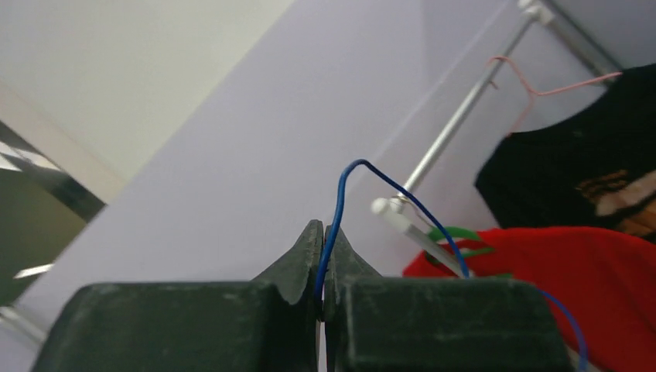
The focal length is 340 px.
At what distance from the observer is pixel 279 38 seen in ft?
2.35

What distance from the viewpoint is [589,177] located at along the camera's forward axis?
60.8cm

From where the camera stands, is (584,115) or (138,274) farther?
(138,274)

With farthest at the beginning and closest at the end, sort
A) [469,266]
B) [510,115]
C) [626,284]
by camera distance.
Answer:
1. [510,115]
2. [469,266]
3. [626,284]

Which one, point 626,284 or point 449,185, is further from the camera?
point 449,185

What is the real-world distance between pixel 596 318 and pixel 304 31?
2.370 feet

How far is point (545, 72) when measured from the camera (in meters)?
0.79

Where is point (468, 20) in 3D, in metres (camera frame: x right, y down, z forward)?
(0.327, -0.389, 0.771)

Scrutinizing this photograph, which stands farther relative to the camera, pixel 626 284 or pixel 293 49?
pixel 293 49

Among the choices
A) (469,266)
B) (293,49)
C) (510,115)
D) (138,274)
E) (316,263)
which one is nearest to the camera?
(316,263)

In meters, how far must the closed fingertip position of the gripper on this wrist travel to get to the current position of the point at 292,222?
0.56

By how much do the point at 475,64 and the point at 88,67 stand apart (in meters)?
0.84

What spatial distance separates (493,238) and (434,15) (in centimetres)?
55.6

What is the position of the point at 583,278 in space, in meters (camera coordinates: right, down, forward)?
(0.325, 0.115, 0.420)

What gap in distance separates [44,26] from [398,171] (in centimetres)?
79.5

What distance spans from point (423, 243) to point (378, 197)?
0.711 feet

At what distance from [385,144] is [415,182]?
22.3 centimetres

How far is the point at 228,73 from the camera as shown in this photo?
0.70 metres

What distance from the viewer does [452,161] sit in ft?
2.45

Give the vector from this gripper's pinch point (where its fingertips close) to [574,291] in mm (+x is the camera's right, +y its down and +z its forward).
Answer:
(335, 122, 297)

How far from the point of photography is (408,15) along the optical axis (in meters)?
0.75

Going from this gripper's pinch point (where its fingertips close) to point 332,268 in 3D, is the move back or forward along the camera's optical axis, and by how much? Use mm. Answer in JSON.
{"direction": "back", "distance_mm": 57}

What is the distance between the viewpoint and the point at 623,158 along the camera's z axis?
22.12 inches

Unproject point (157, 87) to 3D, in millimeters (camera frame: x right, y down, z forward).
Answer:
(-364, -215, 709)

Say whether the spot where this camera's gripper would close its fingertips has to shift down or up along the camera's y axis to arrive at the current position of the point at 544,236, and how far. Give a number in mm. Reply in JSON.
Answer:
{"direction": "down", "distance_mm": 42}

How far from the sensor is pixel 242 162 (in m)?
0.70

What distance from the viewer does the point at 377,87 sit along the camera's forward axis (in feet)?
2.42
